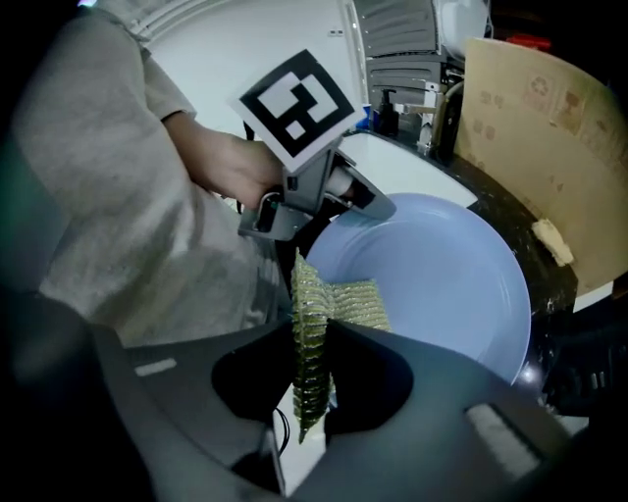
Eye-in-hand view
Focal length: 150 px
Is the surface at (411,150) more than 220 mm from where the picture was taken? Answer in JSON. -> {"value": true}
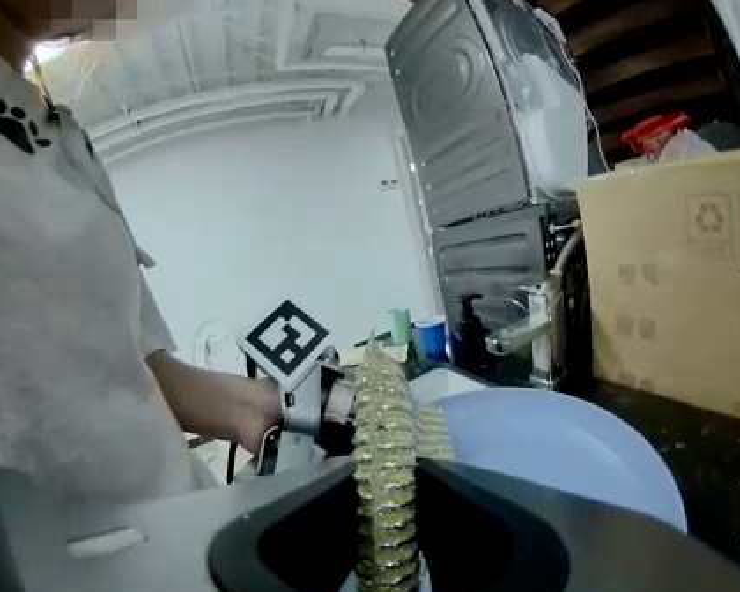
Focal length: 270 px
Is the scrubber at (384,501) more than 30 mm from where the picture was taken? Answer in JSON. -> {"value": true}
